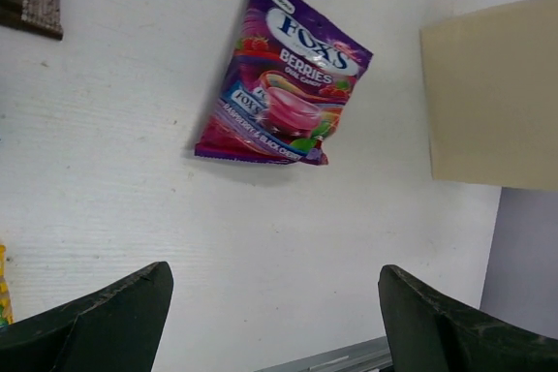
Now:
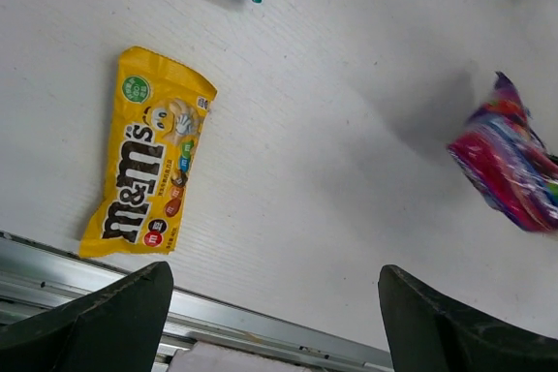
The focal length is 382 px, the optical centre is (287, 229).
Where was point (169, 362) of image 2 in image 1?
out of view
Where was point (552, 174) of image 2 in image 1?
moved
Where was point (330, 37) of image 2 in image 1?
[110, 123]
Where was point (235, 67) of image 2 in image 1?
[15, 205]
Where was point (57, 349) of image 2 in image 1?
on the gripper
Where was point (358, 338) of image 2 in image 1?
[287, 358]
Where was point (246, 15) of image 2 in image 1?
out of view
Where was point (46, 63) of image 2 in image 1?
out of view
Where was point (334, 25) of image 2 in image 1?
[108, 110]
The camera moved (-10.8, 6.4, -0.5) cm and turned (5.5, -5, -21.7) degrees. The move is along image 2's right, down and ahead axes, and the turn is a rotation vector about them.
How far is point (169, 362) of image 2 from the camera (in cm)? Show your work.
Match in image 1: out of view, so can't triangulate
Depth ≈ 33.0 cm
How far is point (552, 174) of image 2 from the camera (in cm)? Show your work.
Match in image 1: it moved, so can't triangulate
Depth ≈ 26.8 cm
